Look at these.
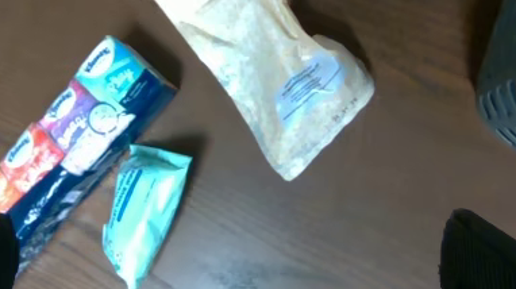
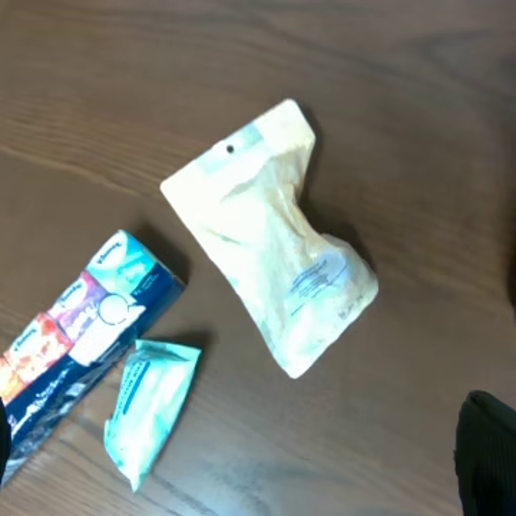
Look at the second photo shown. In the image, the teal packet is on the left.
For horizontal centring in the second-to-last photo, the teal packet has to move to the right.
